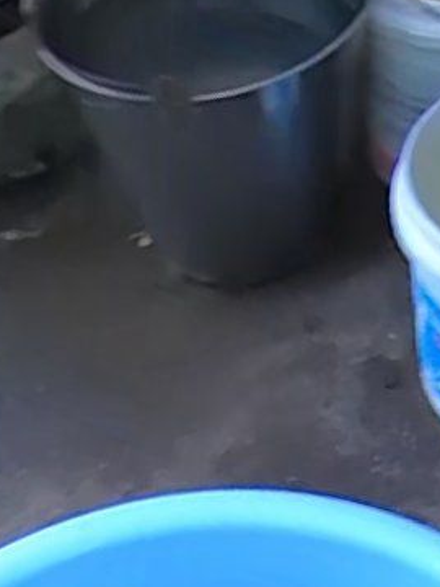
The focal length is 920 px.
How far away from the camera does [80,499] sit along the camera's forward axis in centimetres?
86.5

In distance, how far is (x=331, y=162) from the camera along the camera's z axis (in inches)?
35.54

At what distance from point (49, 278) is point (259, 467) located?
0.362 m

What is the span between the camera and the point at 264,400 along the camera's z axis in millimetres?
911

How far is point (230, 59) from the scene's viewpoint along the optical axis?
0.994 metres

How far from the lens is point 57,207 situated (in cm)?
116.8

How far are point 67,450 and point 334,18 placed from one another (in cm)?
50.7

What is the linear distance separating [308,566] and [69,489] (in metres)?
0.331

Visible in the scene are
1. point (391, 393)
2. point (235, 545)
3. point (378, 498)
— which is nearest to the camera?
point (235, 545)

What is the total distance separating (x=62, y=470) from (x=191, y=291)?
238mm

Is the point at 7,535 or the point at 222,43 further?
the point at 222,43

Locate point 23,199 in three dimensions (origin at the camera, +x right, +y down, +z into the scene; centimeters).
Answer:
(-23.8, -11.2, 116.5)

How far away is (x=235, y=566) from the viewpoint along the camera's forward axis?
622 millimetres

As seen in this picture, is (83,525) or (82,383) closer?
(83,525)

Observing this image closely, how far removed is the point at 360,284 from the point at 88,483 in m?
0.355

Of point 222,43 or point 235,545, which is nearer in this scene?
point 235,545

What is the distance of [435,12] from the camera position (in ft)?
2.842

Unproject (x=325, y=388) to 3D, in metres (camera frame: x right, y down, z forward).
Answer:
(0.106, 0.096, 0.918)

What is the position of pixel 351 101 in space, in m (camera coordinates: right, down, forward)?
(0.125, -0.180, 0.879)

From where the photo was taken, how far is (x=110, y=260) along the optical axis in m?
1.091

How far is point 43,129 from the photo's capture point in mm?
1099

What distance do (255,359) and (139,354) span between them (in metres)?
0.119

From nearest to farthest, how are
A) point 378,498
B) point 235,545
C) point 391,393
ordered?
point 235,545 → point 378,498 → point 391,393
